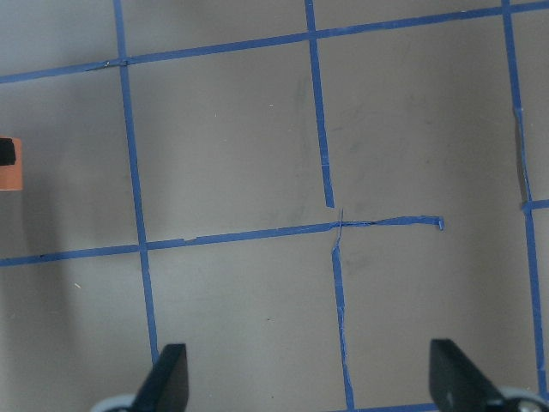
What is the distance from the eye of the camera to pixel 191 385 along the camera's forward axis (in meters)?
0.52

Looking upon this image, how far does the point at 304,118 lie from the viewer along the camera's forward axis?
0.50m

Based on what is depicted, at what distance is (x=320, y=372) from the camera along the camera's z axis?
505 mm

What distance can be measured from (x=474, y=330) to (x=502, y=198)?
0.546 ft

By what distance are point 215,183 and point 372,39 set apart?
26.3 cm

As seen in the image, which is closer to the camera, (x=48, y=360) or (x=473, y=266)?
(x=473, y=266)

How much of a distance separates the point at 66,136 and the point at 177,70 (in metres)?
0.17

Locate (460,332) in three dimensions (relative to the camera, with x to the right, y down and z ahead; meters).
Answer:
(0.229, 0.155, 0.494)

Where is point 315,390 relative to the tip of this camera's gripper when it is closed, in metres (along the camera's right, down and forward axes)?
(0.038, 0.176, 0.346)

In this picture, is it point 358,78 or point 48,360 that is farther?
point 48,360

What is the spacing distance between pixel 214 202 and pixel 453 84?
329 mm

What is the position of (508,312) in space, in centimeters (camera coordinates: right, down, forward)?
(28.7, 13.0, 48.9)

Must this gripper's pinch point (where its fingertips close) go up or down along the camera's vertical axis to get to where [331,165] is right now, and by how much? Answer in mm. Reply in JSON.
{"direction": "up", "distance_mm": 110}

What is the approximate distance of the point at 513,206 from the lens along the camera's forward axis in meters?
0.48

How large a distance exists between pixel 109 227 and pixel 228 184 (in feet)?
0.54

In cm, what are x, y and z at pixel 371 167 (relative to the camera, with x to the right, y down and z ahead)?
(11.8, -4.9, 49.4)

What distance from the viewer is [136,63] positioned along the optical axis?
0.51 metres

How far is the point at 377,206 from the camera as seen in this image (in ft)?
1.62

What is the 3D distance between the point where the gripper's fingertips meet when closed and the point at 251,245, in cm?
34.8

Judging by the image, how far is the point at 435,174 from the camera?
0.49m

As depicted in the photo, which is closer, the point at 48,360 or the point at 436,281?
the point at 436,281

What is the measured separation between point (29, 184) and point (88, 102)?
13.3cm

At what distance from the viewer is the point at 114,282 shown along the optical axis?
0.52 m

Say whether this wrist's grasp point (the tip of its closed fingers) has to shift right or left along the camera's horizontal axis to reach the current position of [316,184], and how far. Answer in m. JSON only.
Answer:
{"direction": "right", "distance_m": 0.038}

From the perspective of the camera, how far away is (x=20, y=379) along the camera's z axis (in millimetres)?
529
